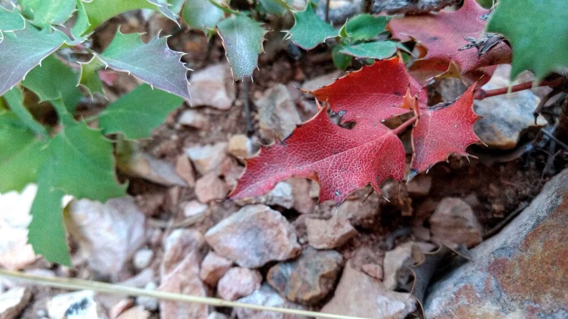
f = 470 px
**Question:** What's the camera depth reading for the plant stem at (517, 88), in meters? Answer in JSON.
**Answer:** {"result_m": 0.123}

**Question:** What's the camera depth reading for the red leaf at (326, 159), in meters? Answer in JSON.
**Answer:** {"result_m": 0.119}

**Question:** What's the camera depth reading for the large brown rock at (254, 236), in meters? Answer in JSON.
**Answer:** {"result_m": 0.148}

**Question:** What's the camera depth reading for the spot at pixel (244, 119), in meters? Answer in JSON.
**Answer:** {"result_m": 0.173}

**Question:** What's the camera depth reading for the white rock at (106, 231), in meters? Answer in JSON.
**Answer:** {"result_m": 0.165}

